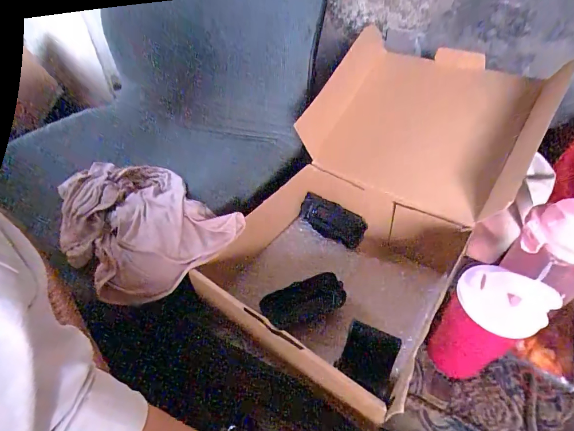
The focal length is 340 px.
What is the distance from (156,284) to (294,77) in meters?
0.278

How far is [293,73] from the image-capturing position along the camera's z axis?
1.183ft

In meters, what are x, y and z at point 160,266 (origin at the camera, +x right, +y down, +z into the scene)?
(-0.148, 0.060, 0.401)

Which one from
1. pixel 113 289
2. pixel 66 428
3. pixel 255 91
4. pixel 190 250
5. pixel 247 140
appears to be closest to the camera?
pixel 66 428

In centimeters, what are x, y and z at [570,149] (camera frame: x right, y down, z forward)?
(48.9, -11.4, 59.4)

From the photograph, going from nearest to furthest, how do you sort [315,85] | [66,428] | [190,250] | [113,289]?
1. [66,428]
2. [315,85]
3. [113,289]
4. [190,250]

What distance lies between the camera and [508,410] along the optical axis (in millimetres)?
381

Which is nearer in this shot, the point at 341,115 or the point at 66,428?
the point at 66,428

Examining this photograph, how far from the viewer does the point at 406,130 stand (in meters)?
0.655

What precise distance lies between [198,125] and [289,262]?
1.033 feet

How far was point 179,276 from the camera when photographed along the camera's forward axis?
0.404 metres

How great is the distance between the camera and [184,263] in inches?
16.17

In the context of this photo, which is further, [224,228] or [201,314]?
[224,228]

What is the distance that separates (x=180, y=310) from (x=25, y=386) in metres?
0.225

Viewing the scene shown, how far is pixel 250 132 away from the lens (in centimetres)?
59.4

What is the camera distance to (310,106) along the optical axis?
16.67 inches

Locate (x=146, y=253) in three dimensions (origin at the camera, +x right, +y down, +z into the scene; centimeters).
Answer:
(-16.4, 4.4, 40.2)

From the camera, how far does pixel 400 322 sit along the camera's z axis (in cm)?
46.4

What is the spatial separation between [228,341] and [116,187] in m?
0.261

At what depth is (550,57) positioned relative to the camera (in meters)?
0.674

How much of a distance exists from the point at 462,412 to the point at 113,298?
0.407m

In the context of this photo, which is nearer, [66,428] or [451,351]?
[66,428]

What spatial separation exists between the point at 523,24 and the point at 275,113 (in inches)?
19.90
